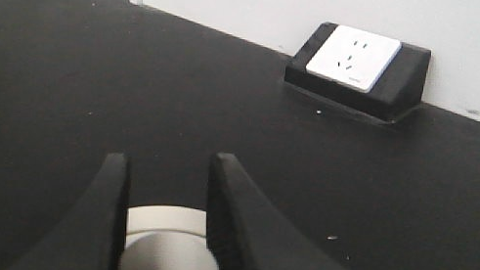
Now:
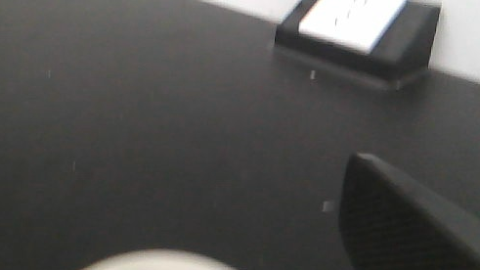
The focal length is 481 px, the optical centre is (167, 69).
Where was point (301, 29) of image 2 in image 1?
[308, 70]
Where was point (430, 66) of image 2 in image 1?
[422, 103]
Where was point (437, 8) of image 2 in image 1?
[427, 54]
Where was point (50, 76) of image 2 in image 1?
[91, 114]
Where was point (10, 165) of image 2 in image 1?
[71, 200]
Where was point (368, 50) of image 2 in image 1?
[366, 89]
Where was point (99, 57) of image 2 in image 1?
[130, 94]
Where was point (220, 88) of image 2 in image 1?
[238, 125]
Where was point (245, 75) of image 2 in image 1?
[260, 112]
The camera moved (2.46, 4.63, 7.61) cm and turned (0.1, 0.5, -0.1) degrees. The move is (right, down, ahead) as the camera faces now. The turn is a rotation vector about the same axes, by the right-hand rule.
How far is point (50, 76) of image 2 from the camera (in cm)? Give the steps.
Same point in image 1: (91, 114)
Lens distortion: small
With the camera's turn undone = (91, 114) rotated by (-0.1, -0.5, 0.1) degrees = (87, 115)
Shift in y = 115 - 76 = 39 px
Pixels from centre = 115 - 69 = 46 px
Depth = (focal length * move down - pixels from centre * move ahead) / shift = (481 * 4.63 - 46 * 7.61) / 39 = (2227.03 - 350.06) / 39 = 1876.97 / 39 = 48.1 cm
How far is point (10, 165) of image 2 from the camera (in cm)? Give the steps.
Same point in image 1: (71, 200)
Lens distortion: small
With the camera's turn undone = (71, 200) rotated by (-0.1, -0.5, 0.1) degrees = (66, 201)
Shift in x = 66 - 10 = 56 px
Pixels from centre = 66 - 167 = -101 px
Depth = (focal length * move right - pixels from centre * move ahead) / shift = (481 * 2.46 - (-101) * 7.61) / 56 = (1183.26 - (-768.61)) / 56 = 1951.87 / 56 = 34.9 cm
